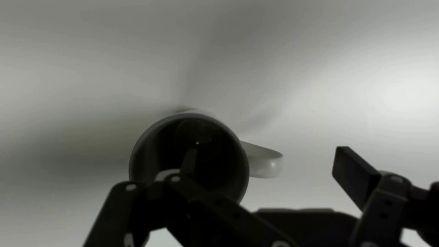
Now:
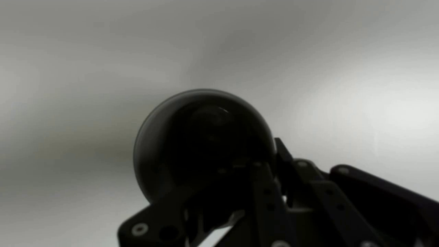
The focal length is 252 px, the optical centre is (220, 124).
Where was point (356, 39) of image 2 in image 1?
[345, 34]
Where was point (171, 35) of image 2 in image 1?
[172, 49]
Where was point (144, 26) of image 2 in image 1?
[147, 44]
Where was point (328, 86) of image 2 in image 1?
[322, 81]
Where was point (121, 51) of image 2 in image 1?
[129, 69]
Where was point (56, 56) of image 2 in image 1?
[72, 79]
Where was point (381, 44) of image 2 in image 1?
[368, 37]
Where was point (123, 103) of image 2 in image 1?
[136, 116]
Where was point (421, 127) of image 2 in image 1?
[412, 111]
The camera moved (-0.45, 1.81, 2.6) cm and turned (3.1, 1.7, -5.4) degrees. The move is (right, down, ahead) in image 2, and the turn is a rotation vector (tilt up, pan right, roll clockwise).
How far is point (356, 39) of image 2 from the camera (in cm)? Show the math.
Same point in image 1: (345, 34)
Lens distortion: small
Without the rotation = (345, 34) rotated by (-3.1, -1.7, 5.4) degrees = (341, 62)
Shift in y = 62 - 39 = 23 px
Pixels from centre = 62 - 124 = -62 px
Depth = (focal length · move down - pixels from centre · move ahead) / shift = (252 · 1.81 - (-62) · 2.6) / 23 = (456.12 - (-161.2)) / 23 = 617.32 / 23 = 26.8 cm
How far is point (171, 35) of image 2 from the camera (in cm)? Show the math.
Same point in image 1: (172, 49)
Lens distortion: small
Without the rotation = (172, 49) rotated by (-3.1, -1.7, 5.4) degrees = (172, 59)
Shift in y = 59 - 35 = 24 px
Pixels from centre = 59 - 124 = -65 px
Depth = (focal length · move down - pixels from centre · move ahead) / shift = (252 · 1.81 - (-65) · 2.6) / 24 = (456.12 - (-169)) / 24 = 625.12 / 24 = 26.0 cm
